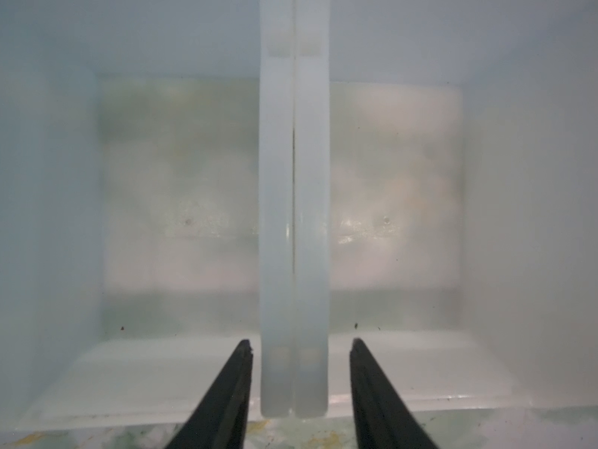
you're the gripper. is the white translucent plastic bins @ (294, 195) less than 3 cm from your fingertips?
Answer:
nope
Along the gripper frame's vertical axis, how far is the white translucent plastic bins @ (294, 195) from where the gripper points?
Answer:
5.7 cm up
